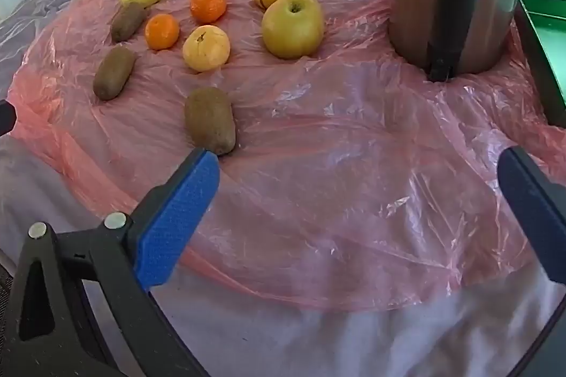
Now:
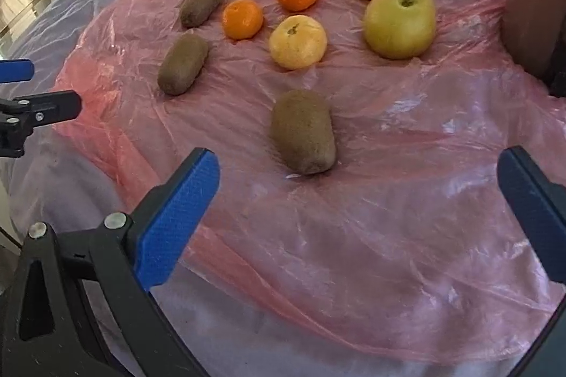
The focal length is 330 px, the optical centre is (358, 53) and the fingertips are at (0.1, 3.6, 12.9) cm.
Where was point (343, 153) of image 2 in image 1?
[242, 137]
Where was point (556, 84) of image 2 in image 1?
[435, 71]
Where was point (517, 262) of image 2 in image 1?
[392, 221]
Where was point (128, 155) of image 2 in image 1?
[72, 151]
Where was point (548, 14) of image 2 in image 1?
[422, 11]
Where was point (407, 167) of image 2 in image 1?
[294, 145]
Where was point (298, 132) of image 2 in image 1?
[204, 121]
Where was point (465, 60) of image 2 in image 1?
[347, 55]
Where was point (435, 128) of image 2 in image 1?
[317, 112]
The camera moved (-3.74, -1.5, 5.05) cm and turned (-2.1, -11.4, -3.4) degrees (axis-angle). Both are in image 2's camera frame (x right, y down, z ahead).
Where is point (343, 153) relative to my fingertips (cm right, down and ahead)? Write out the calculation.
In image 1: (242, 137)
Lens distortion: small
Without the rotation = (242, 137) rotated by (2.1, 11.4, 3.4) degrees = (308, 116)
Shift in y = 116 − 153 = -37 px
Pixels from centre = 116 − 53 = 63 px
Depth = (focal length × move down − pixels from centre × move ahead) / shift = (330 × (-1.5) − 63 × 5.05) / (-37) = (-495 − 318.15) / (-37) = -813.15 / (-37) = 22.0 cm
Right of the camera ≈ -1.0 cm
Down from the camera ≈ 6.9 cm
From the fingertips = (right, down, depth) − fingertips = (-1.0, 6.9, 22.0) − (0.1, 3.6, 12.9) = (-1.1, 3.3, 9.1) cm
Would the fingertips close on that exact spot? no
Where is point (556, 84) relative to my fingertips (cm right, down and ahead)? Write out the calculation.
In image 1: (435, 71)
Lens distortion: too large to triangulate
Depth by eye ≈ 25.9 cm
Right of the camera ≈ 17.9 cm
Down from the camera ≈ 2.8 cm
From the fingertips = (right, down, depth) − fingertips = (17.9, 2.8, 25.9) − (0.1, 3.6, 12.9) = (17.8, -0.8, 13.0) cm
Would the fingertips close on that exact spot? no
